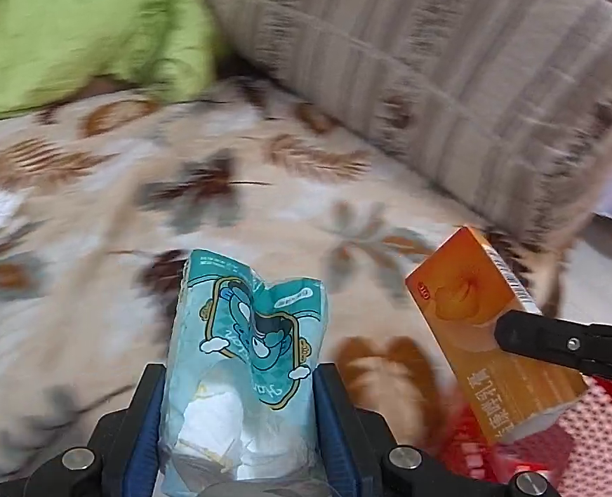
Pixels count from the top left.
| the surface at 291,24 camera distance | 631 millimeters. |
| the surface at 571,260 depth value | 1499 millimeters. |
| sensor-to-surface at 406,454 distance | 80 millimeters. |
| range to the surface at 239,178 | 478 millimeters. |
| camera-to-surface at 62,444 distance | 183 millimeters. |
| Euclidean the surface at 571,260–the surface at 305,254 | 1555 millimeters. |
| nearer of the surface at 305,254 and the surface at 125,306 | The surface at 125,306. |
